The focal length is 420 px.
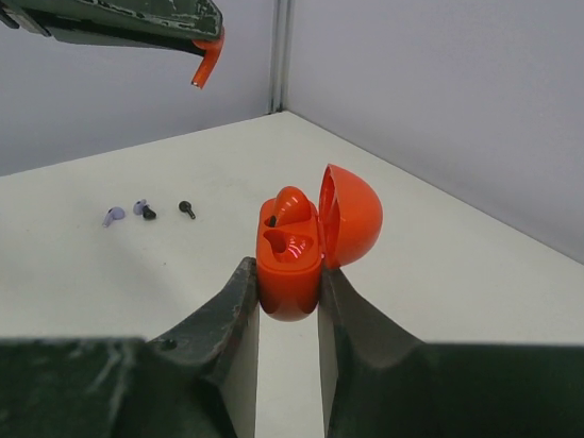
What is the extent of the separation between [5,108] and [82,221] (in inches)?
9.91

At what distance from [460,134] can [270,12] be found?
44.9 centimetres

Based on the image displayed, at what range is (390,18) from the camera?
2.149 feet

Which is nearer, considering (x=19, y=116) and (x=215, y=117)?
(x=19, y=116)

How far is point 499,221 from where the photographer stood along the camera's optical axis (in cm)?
59.6

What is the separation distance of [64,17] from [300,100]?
73.4 cm

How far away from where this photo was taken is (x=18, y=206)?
0.521 meters

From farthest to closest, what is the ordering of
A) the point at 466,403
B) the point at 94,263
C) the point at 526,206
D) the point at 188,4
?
1. the point at 526,206
2. the point at 94,263
3. the point at 188,4
4. the point at 466,403

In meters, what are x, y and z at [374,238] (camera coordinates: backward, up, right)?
(-0.128, -0.006, 0.026)

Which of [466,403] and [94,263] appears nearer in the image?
[466,403]

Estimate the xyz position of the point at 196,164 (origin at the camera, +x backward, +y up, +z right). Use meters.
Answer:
(-0.653, 0.086, -0.151)

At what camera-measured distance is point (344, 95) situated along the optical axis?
781mm

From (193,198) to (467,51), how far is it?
440 mm

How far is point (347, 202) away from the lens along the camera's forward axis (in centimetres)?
12.2

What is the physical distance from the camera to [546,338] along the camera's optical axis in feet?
1.376

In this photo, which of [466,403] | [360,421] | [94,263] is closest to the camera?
[466,403]

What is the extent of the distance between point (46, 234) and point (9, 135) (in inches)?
9.76

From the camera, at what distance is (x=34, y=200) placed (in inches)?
21.04

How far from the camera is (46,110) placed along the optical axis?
0.642 meters

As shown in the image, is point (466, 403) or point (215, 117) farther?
point (215, 117)

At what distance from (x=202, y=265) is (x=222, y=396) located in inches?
16.17

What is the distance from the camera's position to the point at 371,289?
0.456 m

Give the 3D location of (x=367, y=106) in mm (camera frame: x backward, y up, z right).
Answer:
(-749, 203, 137)
